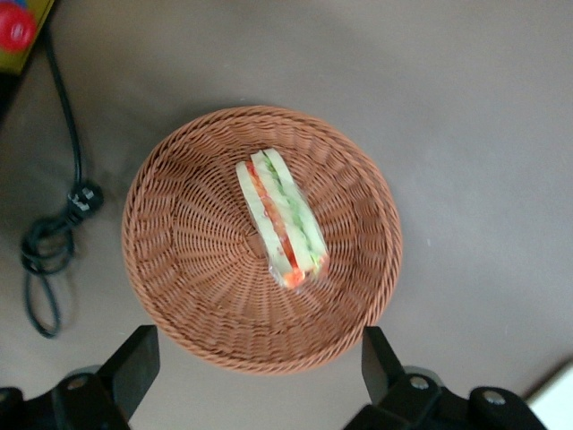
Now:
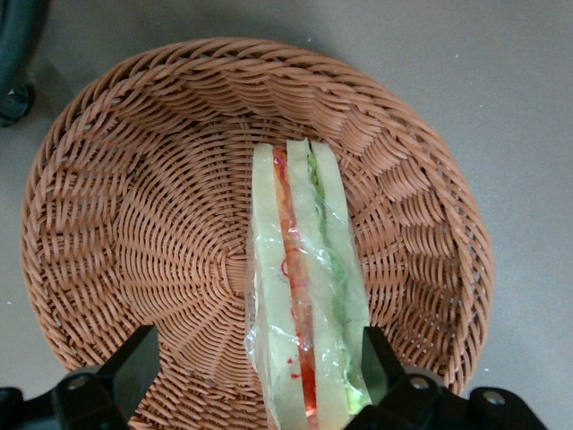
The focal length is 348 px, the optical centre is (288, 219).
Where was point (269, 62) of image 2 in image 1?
[226, 119]
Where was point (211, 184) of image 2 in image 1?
[220, 197]
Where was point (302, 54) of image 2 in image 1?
[239, 109]
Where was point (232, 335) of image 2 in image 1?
[268, 286]
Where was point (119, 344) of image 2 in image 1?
[202, 320]
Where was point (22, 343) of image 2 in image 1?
hidden
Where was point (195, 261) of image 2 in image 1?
[228, 247]
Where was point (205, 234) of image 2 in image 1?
[227, 228]
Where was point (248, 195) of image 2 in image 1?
[242, 193]
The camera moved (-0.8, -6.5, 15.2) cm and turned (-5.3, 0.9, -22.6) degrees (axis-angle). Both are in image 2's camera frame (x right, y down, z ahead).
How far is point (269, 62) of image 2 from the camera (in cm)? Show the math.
Same point in image 1: (226, 119)
Lens distortion: small
Without the rotation = (226, 119) rotated by (5.3, -0.9, 22.6) degrees = (270, 66)
Parallax in y = 66 - 62 = 4 px, too small to triangulate
Estimated depth ~ 17.1 cm
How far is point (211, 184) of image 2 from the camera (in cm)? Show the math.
Same point in image 1: (220, 197)
Lens distortion: small
Without the rotation = (220, 197) rotated by (5.3, -0.9, 22.6) degrees = (234, 139)
Parallax in y = 139 - 184 = -45 px
Pixels from centre = 139 - 219 = -80 px
Depth = (focal length * move down - pixels from centre * move ahead) / parallax = (348 * (-6.5) - (-80) * 15.2) / (-45) = (-2262 - (-1216)) / (-45) = -1046 / (-45) = 23.2 cm
